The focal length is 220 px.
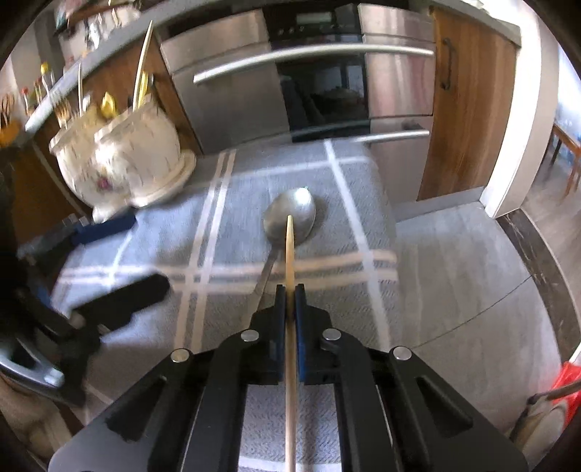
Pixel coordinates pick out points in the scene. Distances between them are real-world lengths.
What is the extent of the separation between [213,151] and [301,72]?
0.861 feet

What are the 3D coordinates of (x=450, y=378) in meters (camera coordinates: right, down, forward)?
(0.468, 0.405, 0.417)

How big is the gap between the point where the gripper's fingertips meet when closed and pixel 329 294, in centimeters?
2.5

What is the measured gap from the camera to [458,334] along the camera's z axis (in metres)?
0.485

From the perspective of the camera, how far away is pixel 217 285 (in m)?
0.154

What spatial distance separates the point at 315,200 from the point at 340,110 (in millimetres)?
362

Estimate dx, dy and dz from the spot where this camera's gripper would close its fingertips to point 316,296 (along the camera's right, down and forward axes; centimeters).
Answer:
(1.7, -0.1, 0.5)

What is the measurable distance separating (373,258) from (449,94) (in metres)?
0.593

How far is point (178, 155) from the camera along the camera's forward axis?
223 mm

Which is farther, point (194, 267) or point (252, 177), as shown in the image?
point (252, 177)

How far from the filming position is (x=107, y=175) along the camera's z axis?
0.185m

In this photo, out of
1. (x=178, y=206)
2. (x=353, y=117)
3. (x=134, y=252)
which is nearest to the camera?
(x=134, y=252)

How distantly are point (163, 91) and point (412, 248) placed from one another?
0.846 meters

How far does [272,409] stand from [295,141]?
493 mm

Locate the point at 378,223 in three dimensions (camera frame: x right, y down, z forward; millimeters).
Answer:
(69, -11, 160)

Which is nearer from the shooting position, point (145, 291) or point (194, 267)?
point (145, 291)

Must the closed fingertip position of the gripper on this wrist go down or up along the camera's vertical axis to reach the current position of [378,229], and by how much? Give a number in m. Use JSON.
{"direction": "up", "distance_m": 0.043}

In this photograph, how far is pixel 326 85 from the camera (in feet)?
1.256

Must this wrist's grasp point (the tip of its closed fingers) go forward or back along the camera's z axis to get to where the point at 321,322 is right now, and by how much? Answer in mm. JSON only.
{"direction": "back", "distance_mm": 38}

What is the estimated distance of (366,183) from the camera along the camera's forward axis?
0.189m

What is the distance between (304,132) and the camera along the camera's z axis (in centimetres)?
46.4

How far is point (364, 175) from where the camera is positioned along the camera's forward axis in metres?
0.197

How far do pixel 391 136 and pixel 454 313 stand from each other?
55.4 centimetres

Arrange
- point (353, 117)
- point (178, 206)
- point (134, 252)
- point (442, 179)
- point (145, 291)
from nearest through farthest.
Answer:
point (145, 291)
point (134, 252)
point (178, 206)
point (353, 117)
point (442, 179)

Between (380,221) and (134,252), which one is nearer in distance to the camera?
(380,221)

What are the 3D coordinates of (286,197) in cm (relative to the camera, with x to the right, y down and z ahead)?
(-0.1, -3.2, 17.3)

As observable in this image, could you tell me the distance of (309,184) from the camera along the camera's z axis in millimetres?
202
